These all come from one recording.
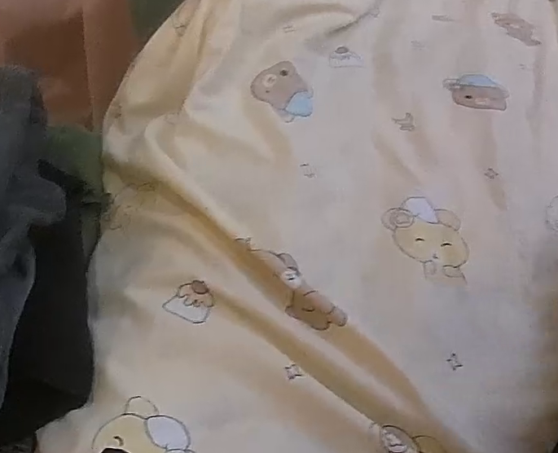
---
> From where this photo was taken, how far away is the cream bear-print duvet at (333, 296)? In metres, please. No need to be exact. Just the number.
0.27
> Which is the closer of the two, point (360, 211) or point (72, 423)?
point (72, 423)
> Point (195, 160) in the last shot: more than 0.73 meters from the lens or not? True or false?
false
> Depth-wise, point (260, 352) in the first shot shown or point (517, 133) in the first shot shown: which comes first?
point (260, 352) in the first shot shown
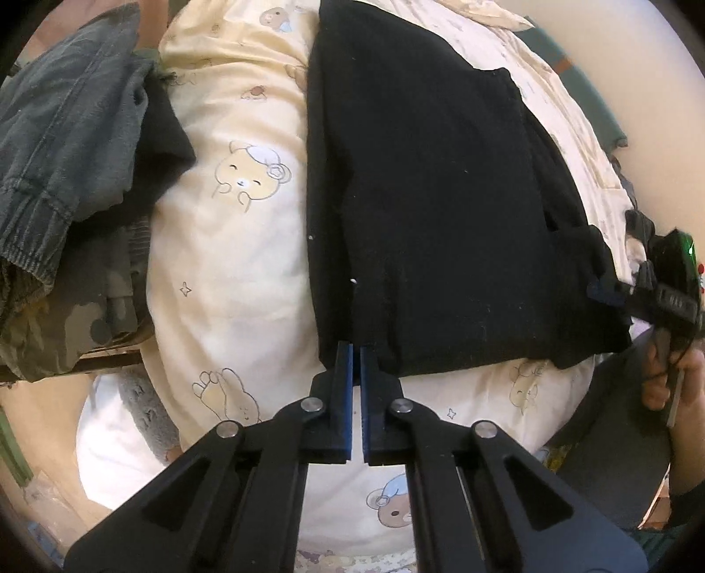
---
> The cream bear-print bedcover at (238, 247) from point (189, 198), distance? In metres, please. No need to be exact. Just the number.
0.06
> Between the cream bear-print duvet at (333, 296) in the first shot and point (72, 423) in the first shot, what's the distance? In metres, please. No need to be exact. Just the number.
0.16
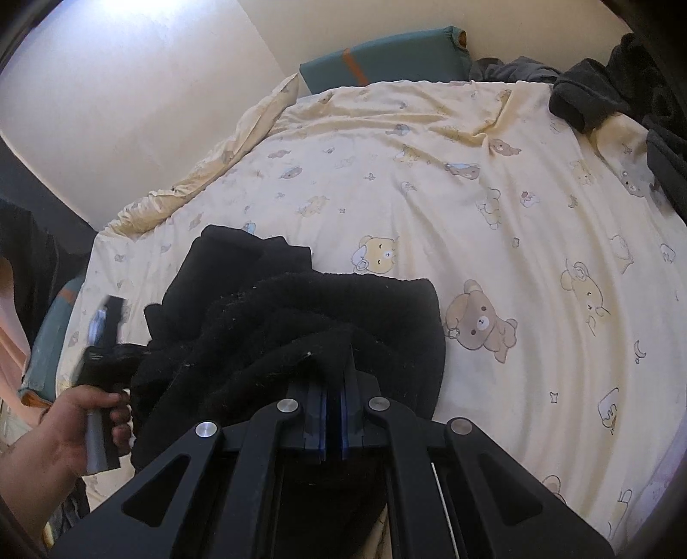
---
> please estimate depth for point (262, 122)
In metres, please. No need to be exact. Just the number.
0.85
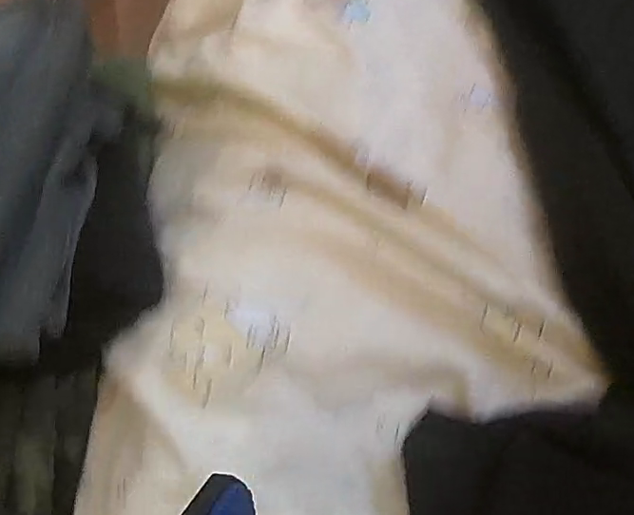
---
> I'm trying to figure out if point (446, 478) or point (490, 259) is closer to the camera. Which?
point (446, 478)
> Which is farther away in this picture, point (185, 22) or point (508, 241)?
point (185, 22)
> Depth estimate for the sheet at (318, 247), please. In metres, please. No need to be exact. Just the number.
0.28
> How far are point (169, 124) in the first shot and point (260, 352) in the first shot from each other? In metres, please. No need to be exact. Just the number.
0.17
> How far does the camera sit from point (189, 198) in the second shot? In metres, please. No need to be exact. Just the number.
0.16
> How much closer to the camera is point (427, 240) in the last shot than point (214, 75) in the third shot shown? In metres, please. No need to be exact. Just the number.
0.76
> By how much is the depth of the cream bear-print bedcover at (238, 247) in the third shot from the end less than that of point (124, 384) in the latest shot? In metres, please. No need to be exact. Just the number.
0.10
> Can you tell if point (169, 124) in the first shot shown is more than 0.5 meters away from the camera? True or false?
false
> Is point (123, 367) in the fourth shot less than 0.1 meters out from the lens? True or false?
false
